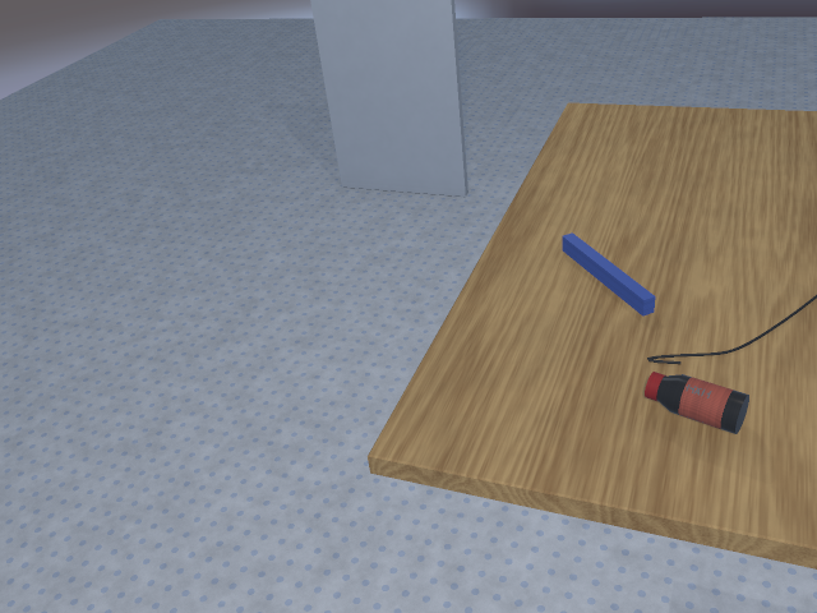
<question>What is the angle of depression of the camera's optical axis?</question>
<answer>34°</answer>
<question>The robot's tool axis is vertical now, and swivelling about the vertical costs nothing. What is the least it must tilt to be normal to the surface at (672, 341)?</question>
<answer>0°</answer>
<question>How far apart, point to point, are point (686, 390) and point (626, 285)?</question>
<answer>22.7 cm</answer>
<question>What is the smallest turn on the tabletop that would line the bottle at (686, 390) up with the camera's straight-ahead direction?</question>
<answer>50°</answer>
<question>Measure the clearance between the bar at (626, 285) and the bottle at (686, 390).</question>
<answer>14.5 cm</answer>
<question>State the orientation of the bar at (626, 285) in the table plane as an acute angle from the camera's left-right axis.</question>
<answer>67°</answer>
